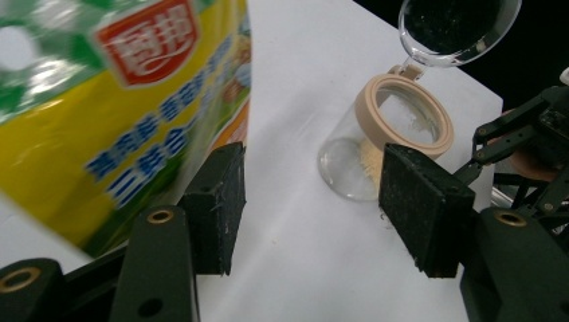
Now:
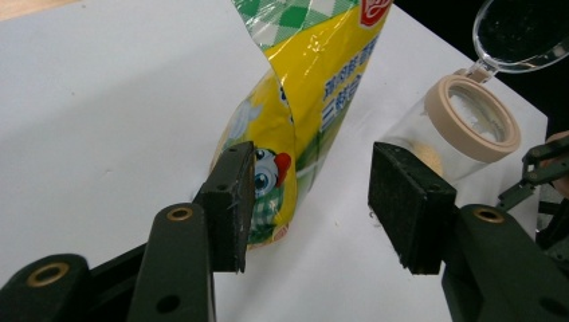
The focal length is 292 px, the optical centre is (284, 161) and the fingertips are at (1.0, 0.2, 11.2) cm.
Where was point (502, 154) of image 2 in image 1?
[434, 156]
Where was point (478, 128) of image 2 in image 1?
[417, 126]
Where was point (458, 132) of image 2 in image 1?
[387, 139]
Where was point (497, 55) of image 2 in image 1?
[427, 49]
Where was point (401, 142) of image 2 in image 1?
[347, 144]
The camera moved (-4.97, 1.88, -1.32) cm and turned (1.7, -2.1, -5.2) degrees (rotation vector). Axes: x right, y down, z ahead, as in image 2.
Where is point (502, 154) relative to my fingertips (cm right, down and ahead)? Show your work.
In image 1: (434, 156)
Lens distortion: small
With the camera's turn undone = (434, 156) rotated by (-1.7, 2.1, 5.2) degrees = (447, 179)
Parallax in x = 447 - 502 = -55 px
Pixels from centre = 447 - 284 = 163 px
Depth = (focal length * move right - pixels from centre * move ahead) / parallax = (292 * (-4.97) - 163 * (-1.32)) / (-55) = (-1451.24 - (-215.16)) / (-55) = -1236.08 / (-55) = 22.5 cm
Right of the camera ≈ 17.0 cm
Down from the camera ≈ -0.5 cm
Offset = (right, down, depth) - fingertips = (17.0, -0.5, 22.5) - (1.0, 0.2, 11.2) = (16.0, -0.7, 11.3) cm
Would closing now pinch that exact spot? no
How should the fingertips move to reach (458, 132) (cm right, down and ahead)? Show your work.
In image 1: (387, 139)
Lens distortion: small
With the camera's turn undone = (387, 139) rotated by (-1.7, 2.1, 5.2) degrees = (400, 157)
Parallax in x = 400 - 458 = -58 px
Pixels from centre = 400 - 284 = 116 px
Depth = (focal length * move right - pixels from centre * move ahead) / parallax = (292 * (-4.97) - 116 * (-1.32)) / (-58) = (-1451.24 - (-153.12)) / (-58) = -1298.12 / (-58) = 22.4 cm
Right of the camera = (x - centre x) * depth / focal length = (458 - 284) * 22.4 / 292 = 13.3 cm
Down from the camera = (y - centre y) * depth / focal length = (132 - 161) * 22.4 / 292 = -2.2 cm
Offset = (right, down, depth) - fingertips = (13.3, -2.2, 22.4) - (1.0, 0.2, 11.2) = (12.3, -2.4, 11.2) cm
Would closing now pinch that exact spot? no
